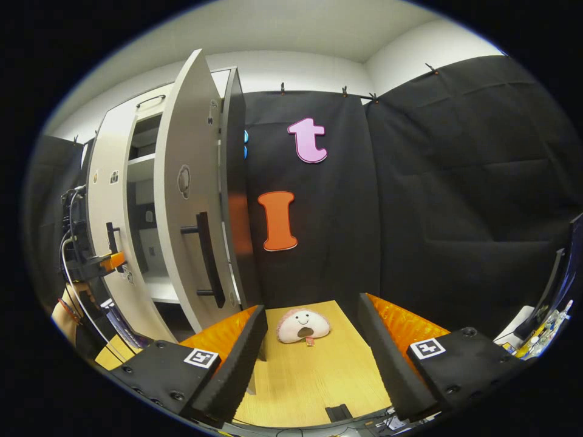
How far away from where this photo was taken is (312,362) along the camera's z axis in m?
0.51

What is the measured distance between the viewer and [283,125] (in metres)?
0.92

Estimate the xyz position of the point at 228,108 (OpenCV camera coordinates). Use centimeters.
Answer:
(-16.9, -32.4, 41.1)

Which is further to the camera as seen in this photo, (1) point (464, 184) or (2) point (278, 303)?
(2) point (278, 303)

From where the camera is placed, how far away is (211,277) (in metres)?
0.23

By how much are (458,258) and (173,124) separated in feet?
3.62

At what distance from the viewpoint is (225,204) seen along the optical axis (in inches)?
17.01

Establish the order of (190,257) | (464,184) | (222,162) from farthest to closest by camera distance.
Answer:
(464,184)
(222,162)
(190,257)

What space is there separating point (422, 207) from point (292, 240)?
708 mm

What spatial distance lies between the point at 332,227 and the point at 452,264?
0.68 m

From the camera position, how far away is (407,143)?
0.85 m

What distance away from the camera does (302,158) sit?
3.097ft

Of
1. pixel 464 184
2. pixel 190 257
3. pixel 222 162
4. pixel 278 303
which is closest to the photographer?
pixel 190 257

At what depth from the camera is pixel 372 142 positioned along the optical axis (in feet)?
3.48

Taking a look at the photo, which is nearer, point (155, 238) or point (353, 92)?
point (155, 238)

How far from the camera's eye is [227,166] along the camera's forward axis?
1.418 ft

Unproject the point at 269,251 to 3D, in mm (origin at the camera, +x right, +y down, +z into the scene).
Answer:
(-111, 185, 943)

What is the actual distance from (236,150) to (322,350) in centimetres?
86.2

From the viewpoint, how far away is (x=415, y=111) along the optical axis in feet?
2.38

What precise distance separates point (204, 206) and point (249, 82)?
1.06 metres

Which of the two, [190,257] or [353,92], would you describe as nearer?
[190,257]

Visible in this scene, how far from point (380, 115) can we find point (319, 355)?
58.01 inches

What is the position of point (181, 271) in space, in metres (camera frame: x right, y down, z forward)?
(-0.136, 0.072, 0.202)
